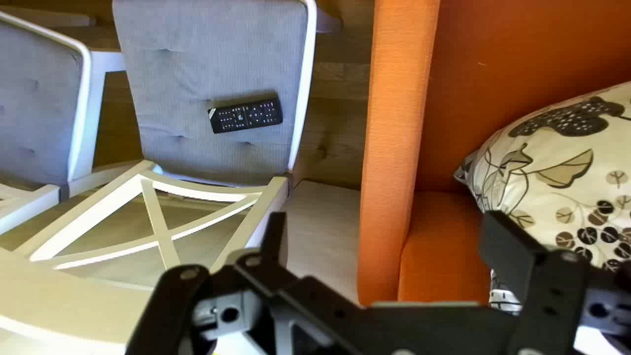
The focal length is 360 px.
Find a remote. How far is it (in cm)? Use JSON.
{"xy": [245, 116], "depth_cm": 75.4}
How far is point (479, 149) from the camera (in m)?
0.677
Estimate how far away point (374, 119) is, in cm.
54.2
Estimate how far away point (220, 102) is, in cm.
77.1
